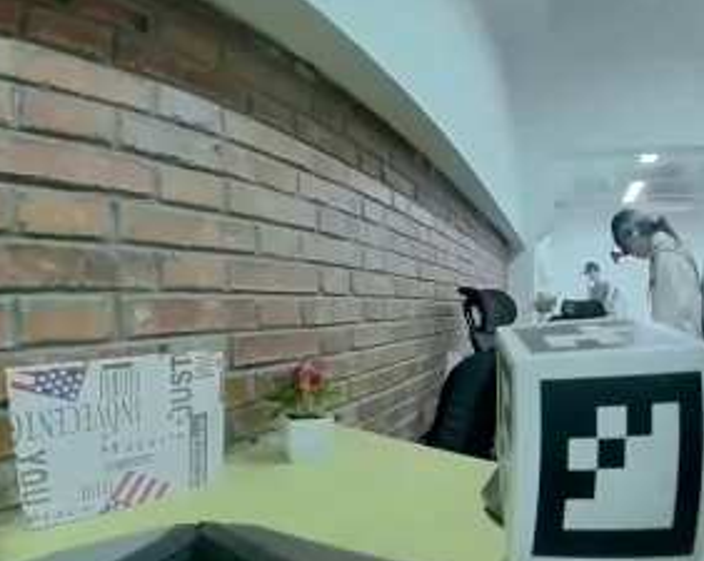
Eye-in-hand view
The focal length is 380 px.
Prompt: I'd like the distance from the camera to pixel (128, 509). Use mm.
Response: 308

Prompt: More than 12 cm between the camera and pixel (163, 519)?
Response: Yes.

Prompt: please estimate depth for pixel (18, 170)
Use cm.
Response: 27.7

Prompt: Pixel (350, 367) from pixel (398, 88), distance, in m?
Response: 0.600

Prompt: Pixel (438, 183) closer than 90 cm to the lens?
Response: No.

